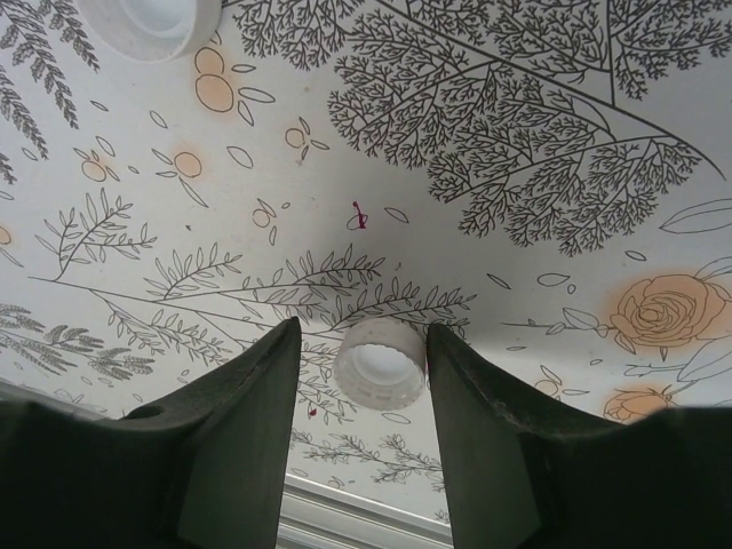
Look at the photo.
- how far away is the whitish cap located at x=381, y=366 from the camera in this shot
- 14.1 cm.
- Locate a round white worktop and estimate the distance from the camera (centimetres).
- No round white worktop visible.
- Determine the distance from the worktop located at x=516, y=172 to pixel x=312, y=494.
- 17.8 cm.
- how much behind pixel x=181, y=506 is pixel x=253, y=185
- 7.4 cm.
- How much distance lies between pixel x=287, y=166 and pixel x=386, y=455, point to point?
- 12.7 cm.
